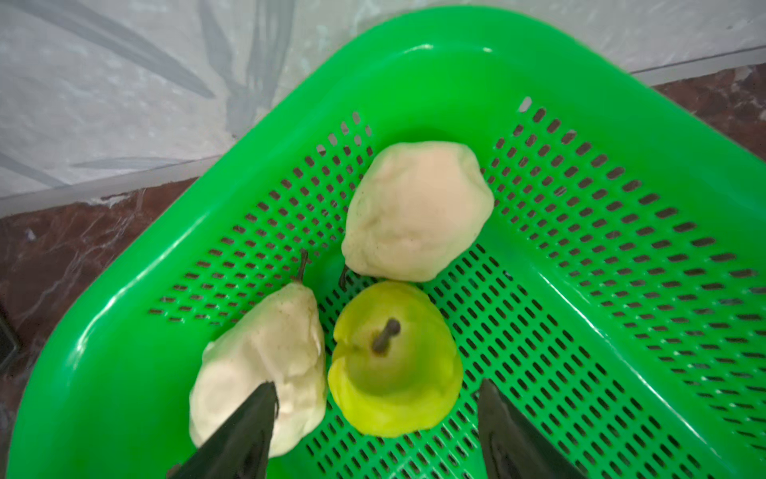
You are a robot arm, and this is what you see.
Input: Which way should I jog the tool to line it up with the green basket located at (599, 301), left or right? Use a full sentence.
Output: With the gripper as reference, the green basket located at (599, 301) sits to the right.
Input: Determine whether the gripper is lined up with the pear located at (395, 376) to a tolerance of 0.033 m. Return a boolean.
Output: true
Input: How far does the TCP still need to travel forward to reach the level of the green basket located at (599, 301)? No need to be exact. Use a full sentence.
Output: Depth-wise, along the approach, the green basket located at (599, 301) lies in front of the fingers by 0.06 m.
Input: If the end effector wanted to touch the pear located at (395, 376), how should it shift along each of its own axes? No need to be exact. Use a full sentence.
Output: Shift 0.01 m to the right, 0.02 m down and 0.02 m forward.
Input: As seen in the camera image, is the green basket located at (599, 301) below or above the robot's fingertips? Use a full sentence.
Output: The green basket located at (599, 301) appears above the robot's fingertips in the camera image.
